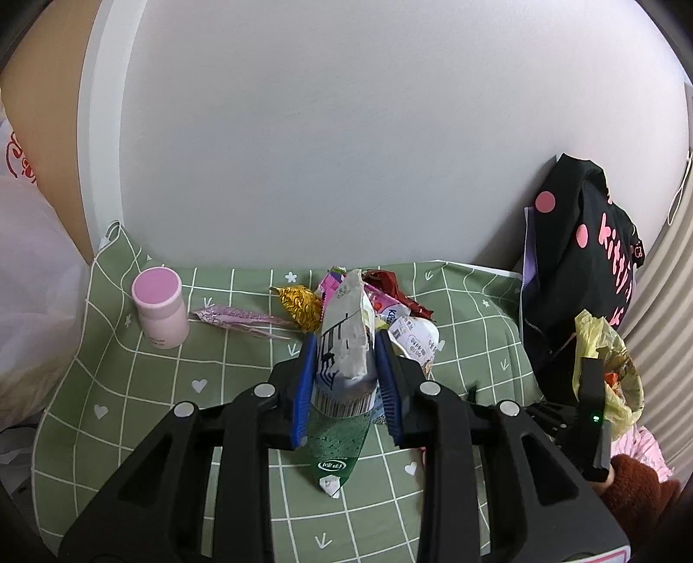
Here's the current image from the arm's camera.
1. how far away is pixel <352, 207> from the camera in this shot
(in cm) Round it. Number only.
29
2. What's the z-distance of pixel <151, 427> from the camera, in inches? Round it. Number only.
6
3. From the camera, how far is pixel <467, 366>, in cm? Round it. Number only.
32
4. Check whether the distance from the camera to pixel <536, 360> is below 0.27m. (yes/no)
no
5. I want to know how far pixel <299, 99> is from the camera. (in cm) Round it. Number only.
20
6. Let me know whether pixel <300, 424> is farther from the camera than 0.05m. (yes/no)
yes
